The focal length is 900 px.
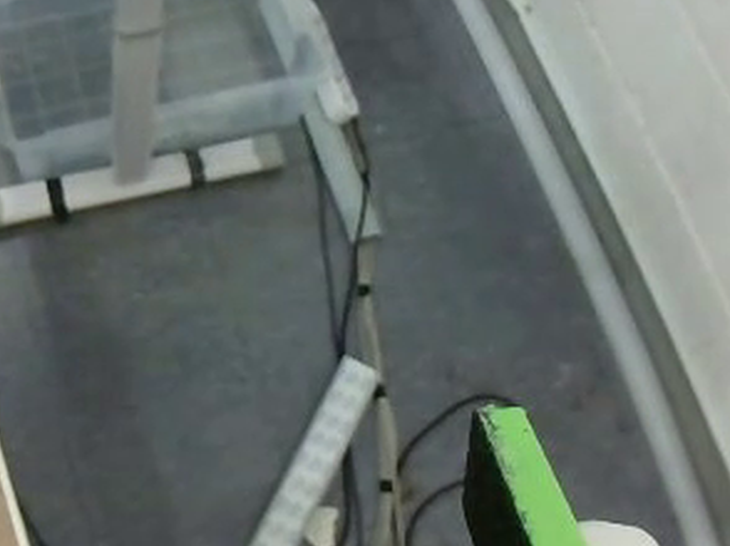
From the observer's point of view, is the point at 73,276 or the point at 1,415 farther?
the point at 73,276

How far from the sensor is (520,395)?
4.679 feet

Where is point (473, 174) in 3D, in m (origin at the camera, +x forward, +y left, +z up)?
(1.551, -0.188, 0.167)

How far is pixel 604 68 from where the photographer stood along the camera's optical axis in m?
1.428

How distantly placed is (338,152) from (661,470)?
29.89 inches

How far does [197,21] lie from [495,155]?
580 mm

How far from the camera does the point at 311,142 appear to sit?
1.507m

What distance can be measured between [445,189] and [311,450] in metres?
0.507

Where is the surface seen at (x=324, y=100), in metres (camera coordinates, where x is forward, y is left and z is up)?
(1.470, 0.065, 0.283)

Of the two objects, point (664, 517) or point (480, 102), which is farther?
point (480, 102)

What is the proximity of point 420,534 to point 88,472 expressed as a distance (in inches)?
19.51

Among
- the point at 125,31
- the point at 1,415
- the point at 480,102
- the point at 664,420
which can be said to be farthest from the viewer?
the point at 480,102

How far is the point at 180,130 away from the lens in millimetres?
1386

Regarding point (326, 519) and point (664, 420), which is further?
point (664, 420)

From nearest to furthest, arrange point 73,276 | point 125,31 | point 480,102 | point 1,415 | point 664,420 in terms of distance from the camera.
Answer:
point 125,31, point 1,415, point 73,276, point 664,420, point 480,102

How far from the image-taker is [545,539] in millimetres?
107

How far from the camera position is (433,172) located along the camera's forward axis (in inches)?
60.40

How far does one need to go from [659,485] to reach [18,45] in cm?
130.8

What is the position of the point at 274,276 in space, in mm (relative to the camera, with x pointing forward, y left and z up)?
(1405, 140, -6)

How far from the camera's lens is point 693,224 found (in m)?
1.329

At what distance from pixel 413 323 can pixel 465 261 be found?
146 mm

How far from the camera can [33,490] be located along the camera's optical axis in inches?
47.37

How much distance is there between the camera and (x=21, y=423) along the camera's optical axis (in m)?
1.231
